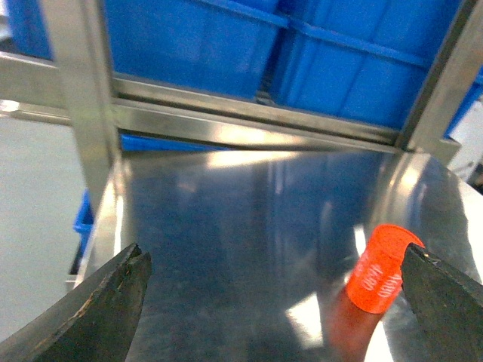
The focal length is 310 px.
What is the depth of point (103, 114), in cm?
46.9
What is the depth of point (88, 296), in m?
0.072
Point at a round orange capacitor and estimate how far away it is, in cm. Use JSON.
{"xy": [373, 288], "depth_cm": 28.9}
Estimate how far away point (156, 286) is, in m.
0.309
